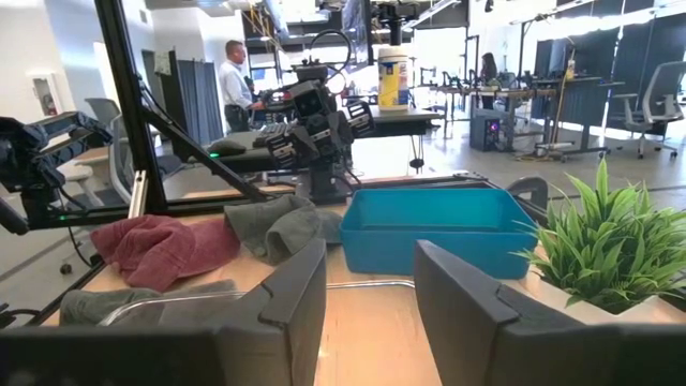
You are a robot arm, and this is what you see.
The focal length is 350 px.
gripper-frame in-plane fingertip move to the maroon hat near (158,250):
Left: 0.259 m / down: 0.181 m.
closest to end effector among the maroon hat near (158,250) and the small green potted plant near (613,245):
The small green potted plant.
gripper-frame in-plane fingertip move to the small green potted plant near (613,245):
Right: 0.206 m / down: 0.077 m.
